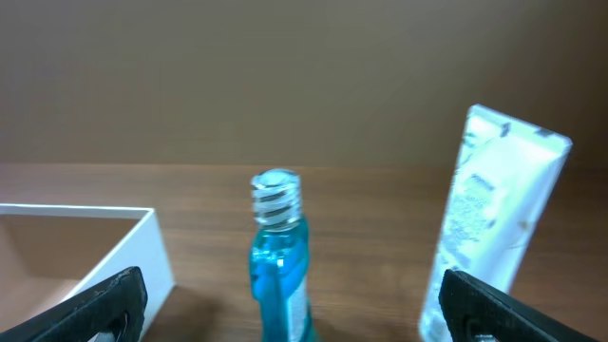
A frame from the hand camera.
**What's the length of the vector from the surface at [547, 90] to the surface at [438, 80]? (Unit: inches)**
7.5 inches

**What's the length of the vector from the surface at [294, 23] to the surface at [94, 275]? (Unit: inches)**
18.1 inches

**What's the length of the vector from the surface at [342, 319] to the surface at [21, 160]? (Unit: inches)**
31.3 inches

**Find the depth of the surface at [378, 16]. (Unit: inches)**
19.8 inches

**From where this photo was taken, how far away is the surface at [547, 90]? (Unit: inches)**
20.9 inches

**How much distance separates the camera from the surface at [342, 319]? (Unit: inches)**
11.9 inches

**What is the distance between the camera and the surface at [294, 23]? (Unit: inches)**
20.3 inches

